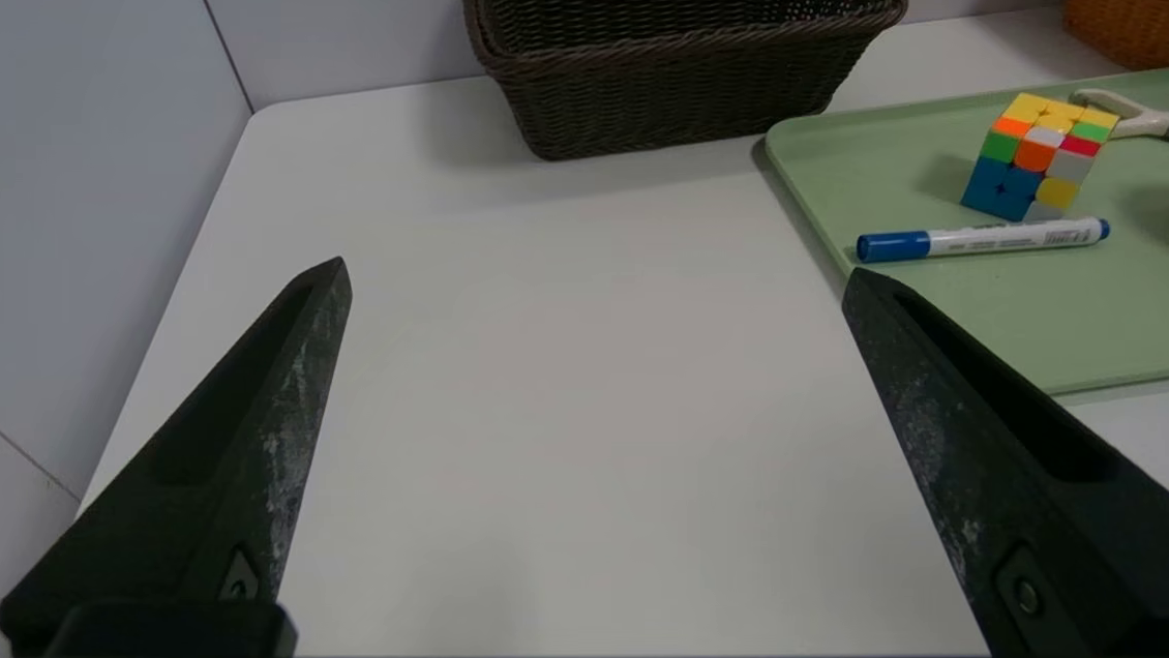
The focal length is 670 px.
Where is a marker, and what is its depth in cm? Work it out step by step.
Location: (983, 239)
Edges: (855, 250), (1109, 229)
Span in pixels = √((1109 − 855)² + (250 − 229)²) = 255 px
True span ≈ 14.6 cm
Depth = focal length × true span ÷ span in pixels = 670 × 14.6 ÷ 255 = 38.4 cm
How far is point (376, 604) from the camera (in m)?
0.289
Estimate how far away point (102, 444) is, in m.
0.389
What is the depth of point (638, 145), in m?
0.509
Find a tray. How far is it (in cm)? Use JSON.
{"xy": [1104, 330], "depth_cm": 35.3}
